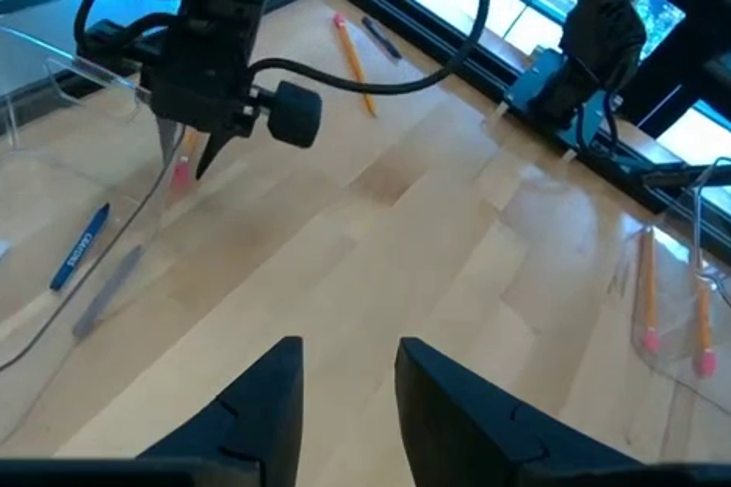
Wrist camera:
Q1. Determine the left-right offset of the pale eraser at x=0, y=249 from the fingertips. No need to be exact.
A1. 24 cm left to line up with the pale eraser at x=0, y=249.

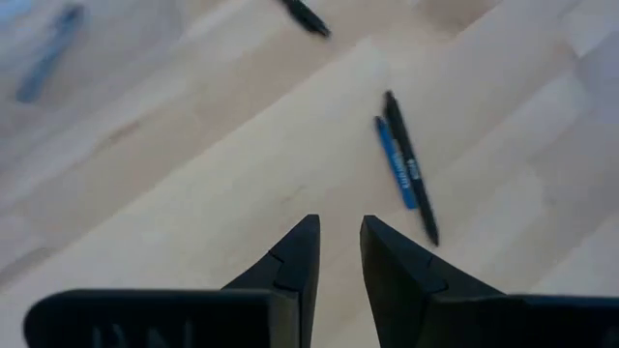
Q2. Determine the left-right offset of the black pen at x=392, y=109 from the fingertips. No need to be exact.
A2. 6 cm right to line up with the black pen at x=392, y=109.

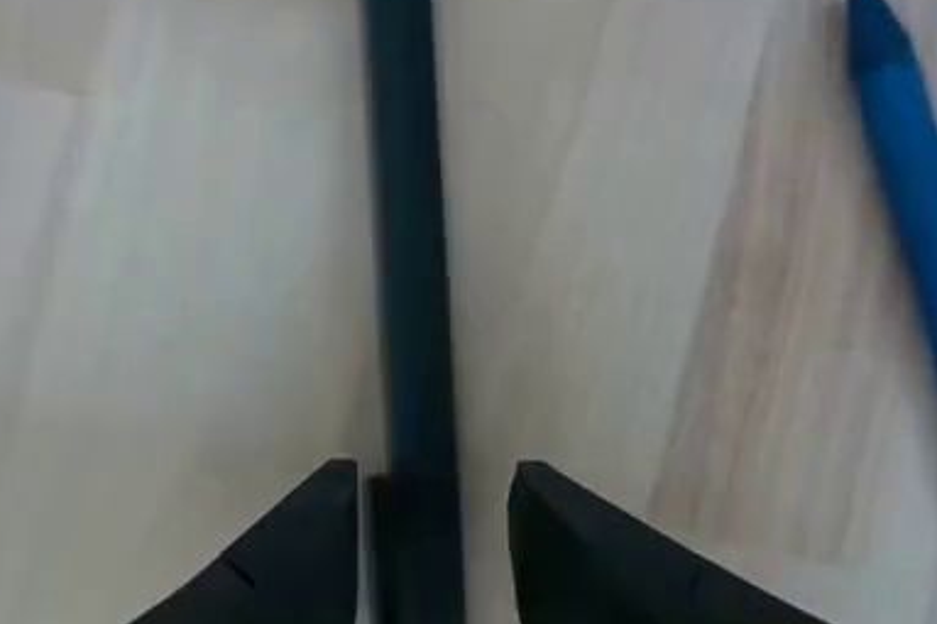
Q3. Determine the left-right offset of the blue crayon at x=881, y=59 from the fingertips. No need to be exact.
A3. 6 cm right to line up with the blue crayon at x=881, y=59.

